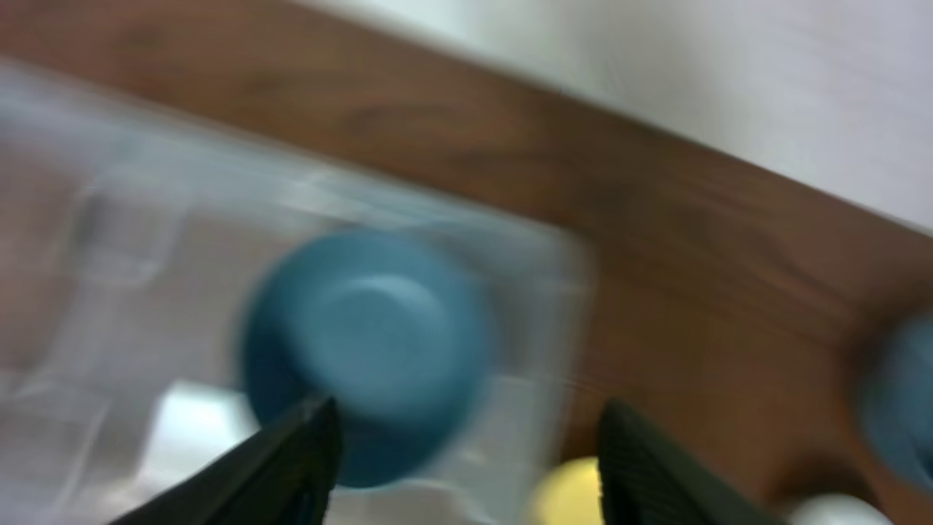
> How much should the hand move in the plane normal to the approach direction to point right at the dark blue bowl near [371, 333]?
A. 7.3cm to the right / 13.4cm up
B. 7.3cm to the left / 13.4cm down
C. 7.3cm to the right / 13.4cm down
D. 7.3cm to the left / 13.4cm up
B. 7.3cm to the left / 13.4cm down
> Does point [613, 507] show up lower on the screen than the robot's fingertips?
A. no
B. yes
B. yes
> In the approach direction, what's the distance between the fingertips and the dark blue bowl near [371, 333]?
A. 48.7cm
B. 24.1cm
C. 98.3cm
B. 24.1cm
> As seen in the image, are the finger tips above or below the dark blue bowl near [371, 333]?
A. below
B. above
A. below
